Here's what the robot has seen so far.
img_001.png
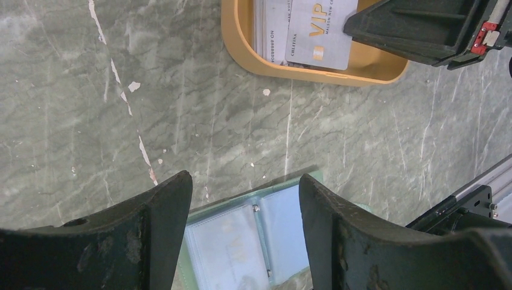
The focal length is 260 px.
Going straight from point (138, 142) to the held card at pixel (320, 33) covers 6.7 inches.
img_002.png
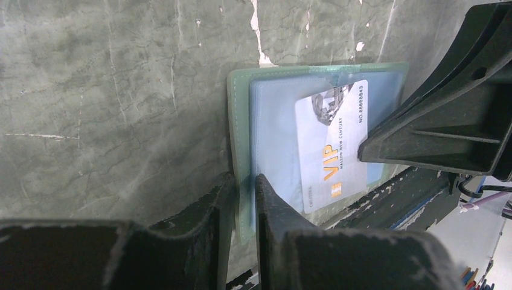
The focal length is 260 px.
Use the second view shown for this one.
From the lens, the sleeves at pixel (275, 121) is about 5.7 inches away.
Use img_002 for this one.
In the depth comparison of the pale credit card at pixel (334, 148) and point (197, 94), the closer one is point (197, 94).
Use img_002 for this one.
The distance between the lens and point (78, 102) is 4.1 inches.
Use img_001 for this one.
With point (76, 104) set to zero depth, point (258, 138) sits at 2.5 inches.
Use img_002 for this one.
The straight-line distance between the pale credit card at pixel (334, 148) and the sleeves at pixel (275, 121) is 2.2 inches.
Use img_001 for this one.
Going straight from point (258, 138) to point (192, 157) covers 2.5 inches.
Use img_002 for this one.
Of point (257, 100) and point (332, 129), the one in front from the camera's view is point (257, 100).
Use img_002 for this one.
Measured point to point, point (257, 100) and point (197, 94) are 1.2 inches apart.
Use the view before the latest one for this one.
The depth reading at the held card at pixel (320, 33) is 8.6 inches.
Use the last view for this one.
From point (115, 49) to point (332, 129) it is 5.1 inches.
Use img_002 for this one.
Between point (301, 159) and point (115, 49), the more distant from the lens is point (301, 159).
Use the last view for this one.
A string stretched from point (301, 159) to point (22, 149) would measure 5.3 inches.
